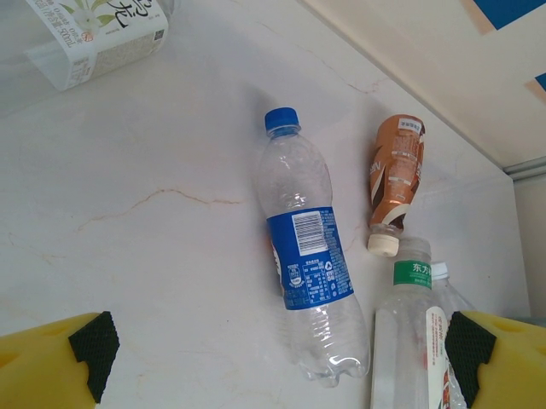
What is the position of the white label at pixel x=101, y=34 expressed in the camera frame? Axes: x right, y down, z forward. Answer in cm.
-10.7, -10.5, 20.5
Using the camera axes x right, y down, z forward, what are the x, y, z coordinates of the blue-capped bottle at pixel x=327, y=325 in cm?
4.2, 9.5, 26.0
